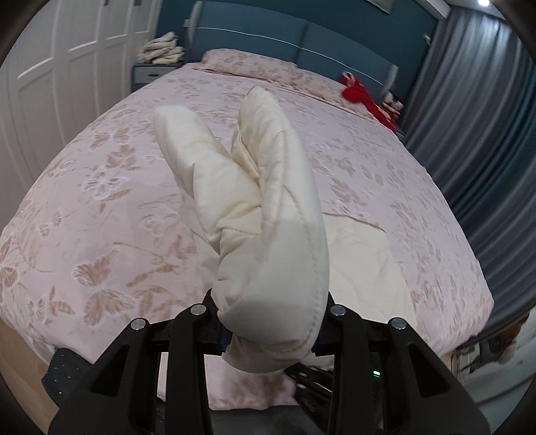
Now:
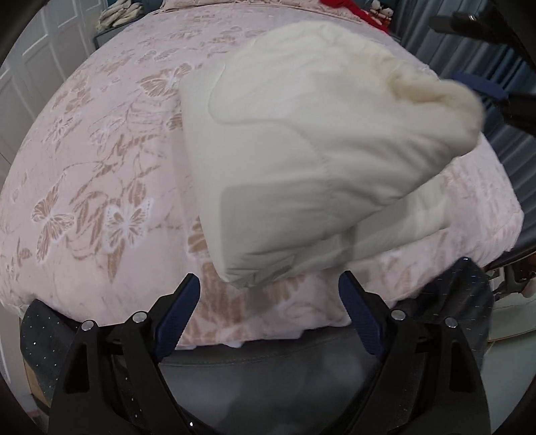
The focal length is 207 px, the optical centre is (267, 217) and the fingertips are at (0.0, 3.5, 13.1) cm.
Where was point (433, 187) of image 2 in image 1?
[406, 306]
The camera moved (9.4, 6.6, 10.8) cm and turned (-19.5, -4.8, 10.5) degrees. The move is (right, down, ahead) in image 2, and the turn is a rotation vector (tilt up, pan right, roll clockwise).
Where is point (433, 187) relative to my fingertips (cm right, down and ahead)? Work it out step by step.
Match in image 1: (406, 306)
Lens distortion: too large to triangulate
Estimated depth ≈ 18.2 cm
Right of the camera ≈ 19.4 cm
Down from the camera ≈ -3.5 cm
Offset = (right, down, depth) - fingertips = (19.4, -3.5, 18.2) - (0.0, 3.5, 13.1) = (19.4, -7.0, 5.1) cm
Would closing now pinch that exact spot? no
